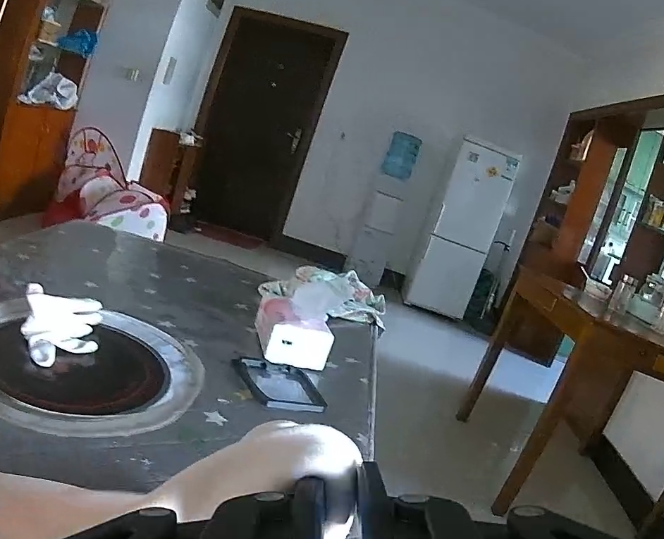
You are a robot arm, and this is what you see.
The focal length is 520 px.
The nearer to the camera, of the spot at (466,263) and the spot at (446,459), is the spot at (446,459).
The distance of the spot at (466,263) from the spot at (257,130) is about 7.0 ft.
Of the spot at (257,130) and the spot at (625,164), the shallower in depth is the spot at (625,164).
Of the two, the spot at (505,378) and the spot at (508,439), the farther is the spot at (505,378).
Measured in 3D, the distance from the spot at (395,151) to the spot at (508,439) is 9.0 ft.
From where the picture was taken, the spot at (395,151) is about 14.3 ft away.
The distance from the spot at (505,378) to the spot at (625,164) is 6.4 ft.
